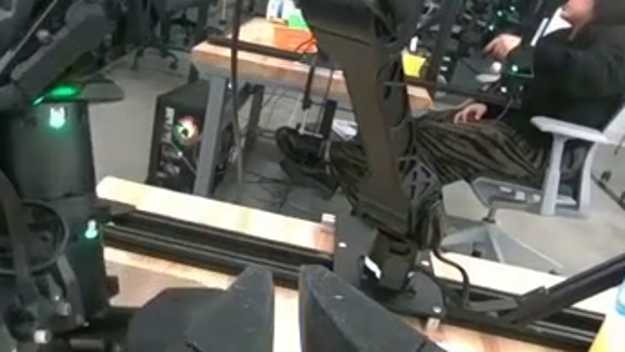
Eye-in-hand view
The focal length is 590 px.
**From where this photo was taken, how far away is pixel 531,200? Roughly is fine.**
85 in

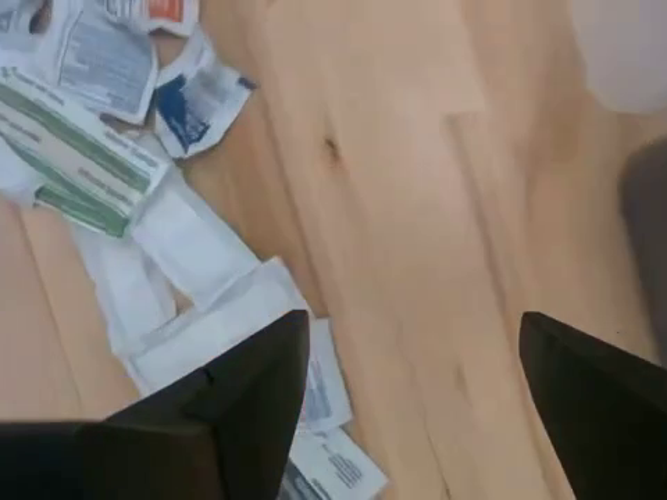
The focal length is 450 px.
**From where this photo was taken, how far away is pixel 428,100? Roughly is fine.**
8 in

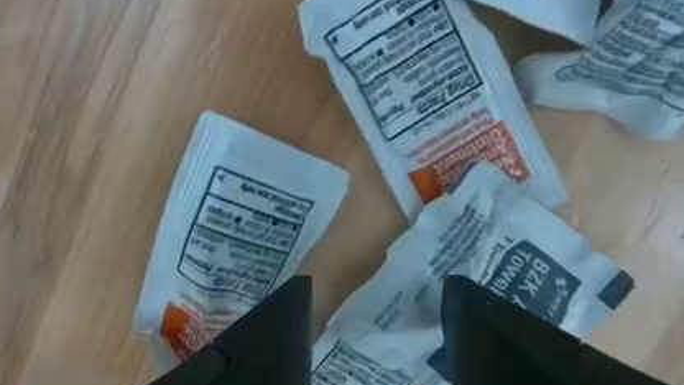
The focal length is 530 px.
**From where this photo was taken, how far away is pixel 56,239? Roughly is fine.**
4 in

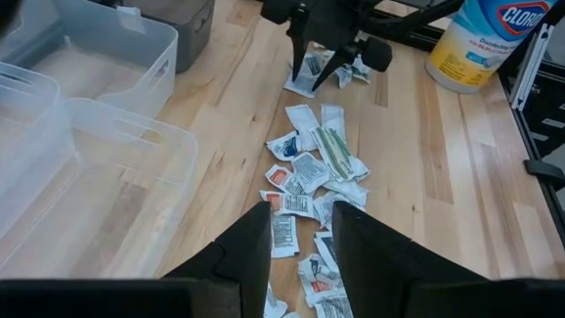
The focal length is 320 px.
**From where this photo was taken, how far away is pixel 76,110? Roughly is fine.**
12 in

